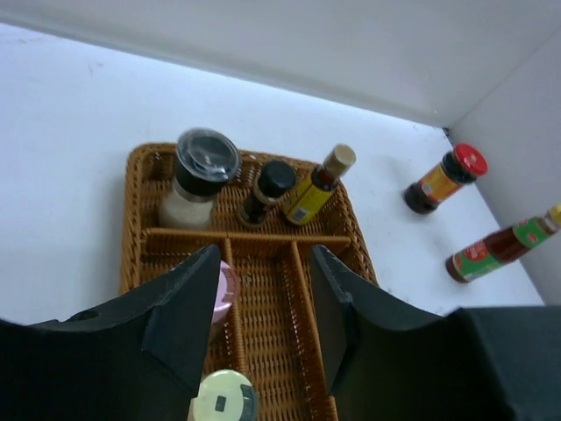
what is distance of the pink-capped bottle seen at <225, 291> to the camera Estimated at 28.1 cm.
The pink-capped bottle seen at <225, 291> from pixel <403, 208>, distance? 45.4 cm
how much behind pixel <341, 406> is pixel <403, 208> Pixel <403, 208> sits 55.0 cm further back.
Give me the range from the camera to pixel <117, 96>. Its depth is about 50.4 cm.
Depth check: which is nearer the camera, pixel <334, 25> or pixel <334, 314>? Going with pixel <334, 314>.
How distant is pixel <334, 25> from pixel <334, 314>? About 65.3 cm, straight-line.
